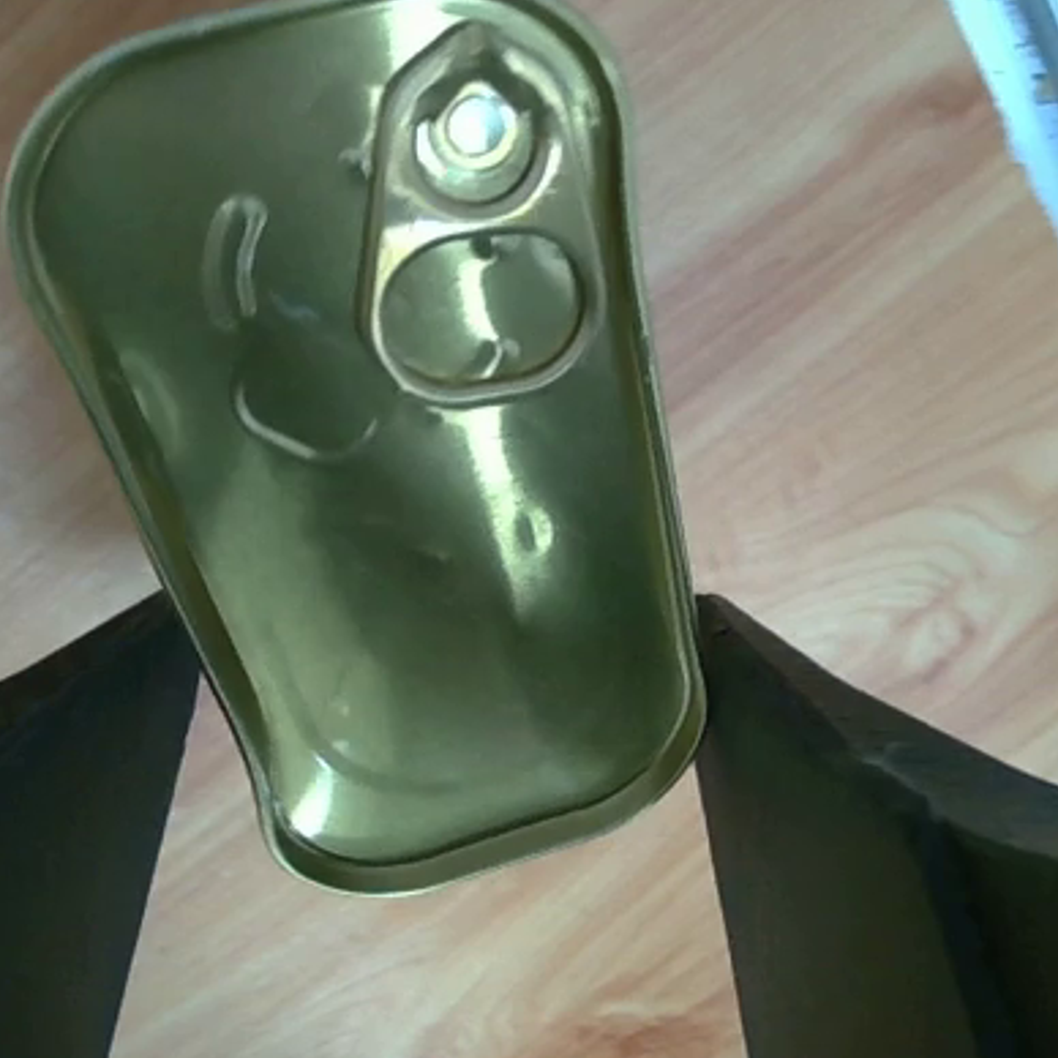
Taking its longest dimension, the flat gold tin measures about 9 centimetres.
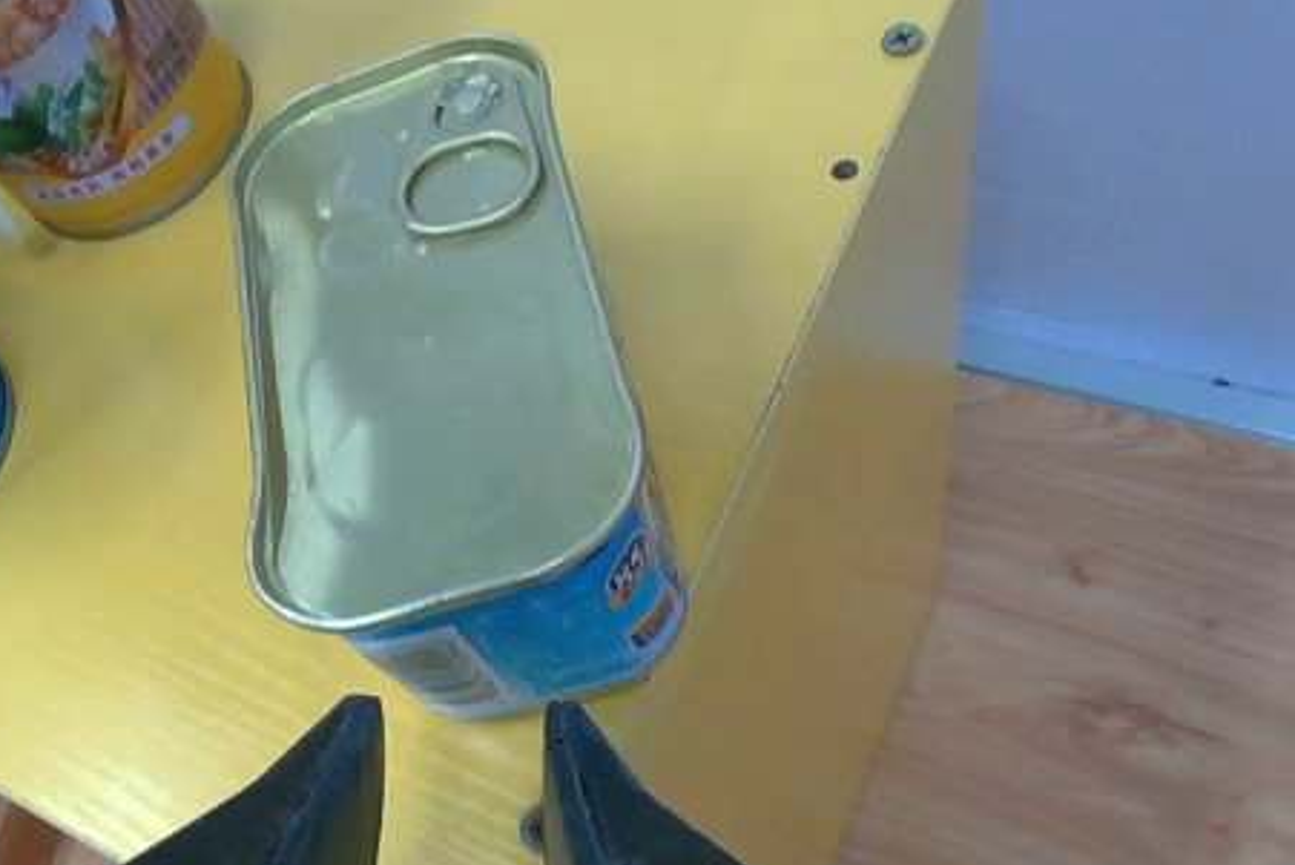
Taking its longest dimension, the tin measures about 11 centimetres.
